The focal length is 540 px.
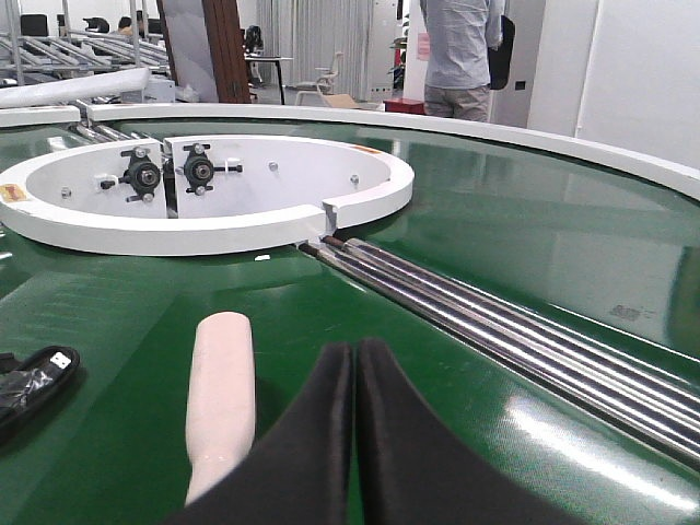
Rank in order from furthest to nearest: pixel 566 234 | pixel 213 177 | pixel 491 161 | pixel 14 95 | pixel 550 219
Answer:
pixel 14 95 > pixel 491 161 > pixel 213 177 > pixel 550 219 > pixel 566 234

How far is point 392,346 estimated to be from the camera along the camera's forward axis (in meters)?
0.47

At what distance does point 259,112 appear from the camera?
1.69 meters

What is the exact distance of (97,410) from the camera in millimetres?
383

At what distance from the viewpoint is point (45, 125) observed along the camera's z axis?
4.582 feet

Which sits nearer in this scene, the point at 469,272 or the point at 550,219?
the point at 469,272

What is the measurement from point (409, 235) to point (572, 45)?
3136 millimetres

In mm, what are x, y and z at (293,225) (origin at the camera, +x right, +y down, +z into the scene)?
(-69, -22, 665)

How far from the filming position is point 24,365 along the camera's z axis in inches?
15.43

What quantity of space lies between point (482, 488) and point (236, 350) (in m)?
0.30

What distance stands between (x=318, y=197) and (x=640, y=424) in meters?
0.83

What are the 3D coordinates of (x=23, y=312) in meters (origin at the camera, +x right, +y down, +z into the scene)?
(-0.302, 0.064, 0.505)

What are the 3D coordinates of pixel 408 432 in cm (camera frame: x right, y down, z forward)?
(0.9, 2.8, 7.9)

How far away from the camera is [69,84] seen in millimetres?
1828

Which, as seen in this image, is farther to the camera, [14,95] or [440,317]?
[14,95]

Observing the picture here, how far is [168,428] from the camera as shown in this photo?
0.37 m

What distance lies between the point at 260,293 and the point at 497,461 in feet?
0.95

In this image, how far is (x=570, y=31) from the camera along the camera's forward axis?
3.32 metres

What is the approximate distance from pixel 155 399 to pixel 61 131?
3.813 ft

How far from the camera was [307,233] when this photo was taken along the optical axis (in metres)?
0.68

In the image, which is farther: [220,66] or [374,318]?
[220,66]

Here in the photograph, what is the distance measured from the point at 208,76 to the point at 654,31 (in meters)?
2.42

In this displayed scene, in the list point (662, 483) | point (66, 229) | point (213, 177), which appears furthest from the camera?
point (213, 177)
